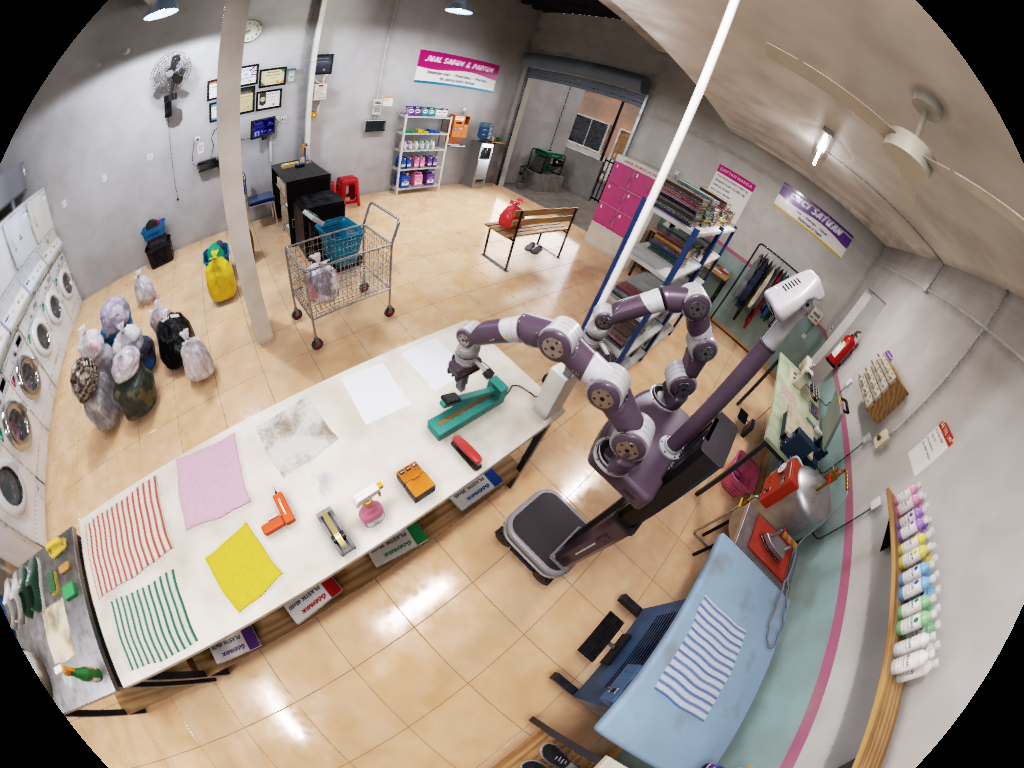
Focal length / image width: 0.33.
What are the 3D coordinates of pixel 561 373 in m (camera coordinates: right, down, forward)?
(0.183, -0.039, 1.234)

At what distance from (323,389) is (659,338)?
131.75 inches

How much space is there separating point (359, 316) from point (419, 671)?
8.913ft

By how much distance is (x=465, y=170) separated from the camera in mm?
5673

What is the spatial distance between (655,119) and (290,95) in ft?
17.171

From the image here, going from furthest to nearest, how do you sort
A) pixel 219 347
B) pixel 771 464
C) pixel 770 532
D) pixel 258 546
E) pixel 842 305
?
pixel 842 305 > pixel 771 464 > pixel 219 347 > pixel 770 532 > pixel 258 546

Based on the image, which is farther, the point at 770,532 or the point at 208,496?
the point at 770,532

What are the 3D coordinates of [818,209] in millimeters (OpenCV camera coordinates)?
(4014, -2285, 2651)

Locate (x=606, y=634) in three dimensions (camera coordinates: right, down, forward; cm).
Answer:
(51.2, 135.7, 141.7)

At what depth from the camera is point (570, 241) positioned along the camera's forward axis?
197.82 inches

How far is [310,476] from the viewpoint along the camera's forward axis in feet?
3.221

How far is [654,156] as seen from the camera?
157.18 inches

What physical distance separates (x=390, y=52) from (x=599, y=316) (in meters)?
5.482

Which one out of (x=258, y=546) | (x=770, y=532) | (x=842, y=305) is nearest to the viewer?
(x=258, y=546)

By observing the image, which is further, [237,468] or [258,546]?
[237,468]

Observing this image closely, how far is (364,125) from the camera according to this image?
3.688m

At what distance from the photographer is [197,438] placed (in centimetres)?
159.4

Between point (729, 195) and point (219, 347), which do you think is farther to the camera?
point (729, 195)

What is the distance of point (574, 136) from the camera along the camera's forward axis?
35.616 ft

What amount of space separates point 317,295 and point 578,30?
6.157m

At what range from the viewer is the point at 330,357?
2375 mm

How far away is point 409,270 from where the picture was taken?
3.391m

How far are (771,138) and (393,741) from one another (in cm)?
560.8
